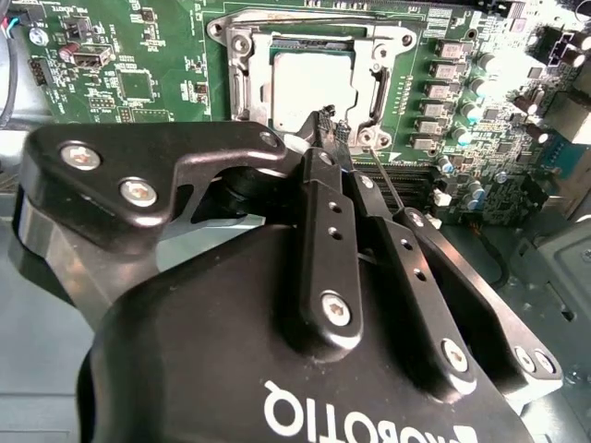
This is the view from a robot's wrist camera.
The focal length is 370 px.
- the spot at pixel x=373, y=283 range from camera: 0.09 meters
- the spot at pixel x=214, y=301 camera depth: 0.07 meters
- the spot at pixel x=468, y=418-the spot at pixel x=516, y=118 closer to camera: The spot at pixel x=468, y=418
